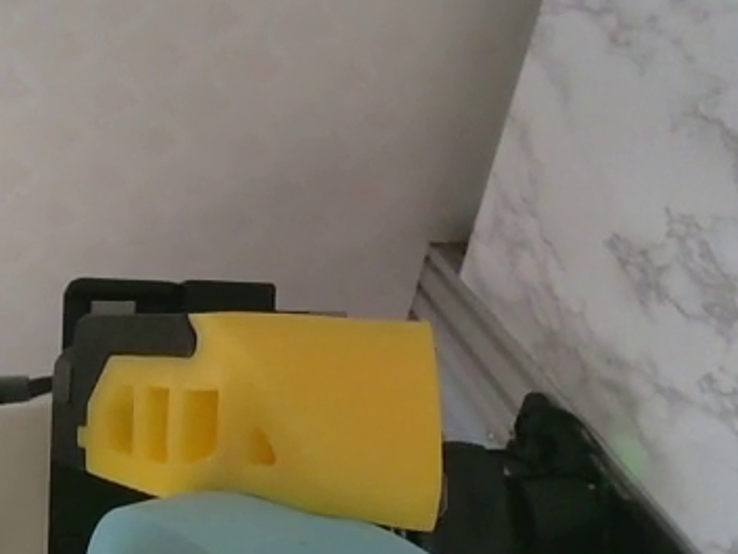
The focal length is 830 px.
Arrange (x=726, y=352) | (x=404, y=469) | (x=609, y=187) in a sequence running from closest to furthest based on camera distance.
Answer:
(x=404, y=469) → (x=726, y=352) → (x=609, y=187)

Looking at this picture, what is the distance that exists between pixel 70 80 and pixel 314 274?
273 millimetres

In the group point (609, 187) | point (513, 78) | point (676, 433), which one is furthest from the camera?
point (513, 78)

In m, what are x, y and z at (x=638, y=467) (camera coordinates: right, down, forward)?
(0.164, 0.117, 0.516)

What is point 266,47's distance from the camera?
2.095 ft

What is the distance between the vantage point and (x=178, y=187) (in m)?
0.666

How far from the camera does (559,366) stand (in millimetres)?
594

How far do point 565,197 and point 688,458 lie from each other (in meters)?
0.202

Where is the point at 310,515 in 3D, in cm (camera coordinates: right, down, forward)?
(-0.6, 2.6, 8.8)

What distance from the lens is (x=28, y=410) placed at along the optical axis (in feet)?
0.513

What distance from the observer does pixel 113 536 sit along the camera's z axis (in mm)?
91

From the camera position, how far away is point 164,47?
2.001ft

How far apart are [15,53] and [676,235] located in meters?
0.455

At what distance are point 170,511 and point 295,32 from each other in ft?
1.954

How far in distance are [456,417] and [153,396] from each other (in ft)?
2.074

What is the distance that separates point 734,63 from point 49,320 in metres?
0.538

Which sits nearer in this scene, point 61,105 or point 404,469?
point 404,469

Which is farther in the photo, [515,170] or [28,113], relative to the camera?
[515,170]

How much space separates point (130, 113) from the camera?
2.046 ft

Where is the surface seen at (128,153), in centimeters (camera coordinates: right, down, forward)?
(-18.9, -9.7, 63.7)

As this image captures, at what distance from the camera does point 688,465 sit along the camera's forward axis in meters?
0.479

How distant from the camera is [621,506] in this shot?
513 mm

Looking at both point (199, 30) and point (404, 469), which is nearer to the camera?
point (404, 469)
